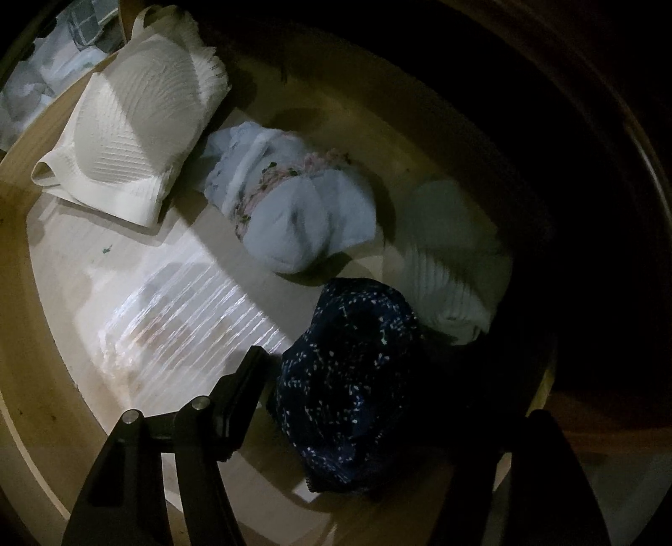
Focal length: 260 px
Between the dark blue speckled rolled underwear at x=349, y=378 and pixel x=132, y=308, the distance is 9 centimeters.
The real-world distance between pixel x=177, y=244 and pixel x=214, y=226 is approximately 2 centimeters.
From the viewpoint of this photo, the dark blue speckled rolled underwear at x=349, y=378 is 6 centimeters away.
